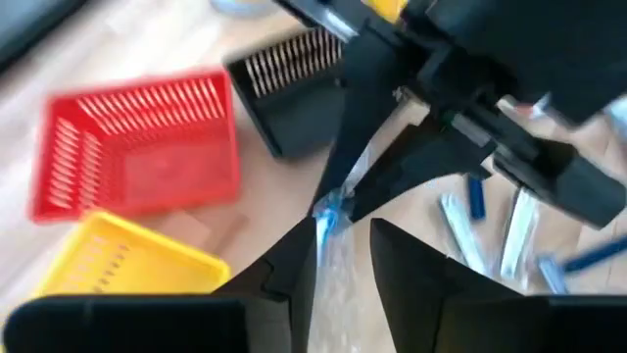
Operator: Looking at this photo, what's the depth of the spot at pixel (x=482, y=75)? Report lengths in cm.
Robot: 12cm.
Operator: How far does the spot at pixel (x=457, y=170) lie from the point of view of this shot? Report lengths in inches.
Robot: 5in.
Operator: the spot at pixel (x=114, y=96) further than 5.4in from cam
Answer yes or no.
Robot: Yes.
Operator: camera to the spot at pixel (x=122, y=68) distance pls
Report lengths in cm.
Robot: 34cm.
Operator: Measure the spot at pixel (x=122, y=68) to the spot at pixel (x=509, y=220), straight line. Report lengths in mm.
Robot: 417mm.
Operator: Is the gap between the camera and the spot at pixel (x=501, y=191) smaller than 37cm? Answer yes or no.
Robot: Yes.
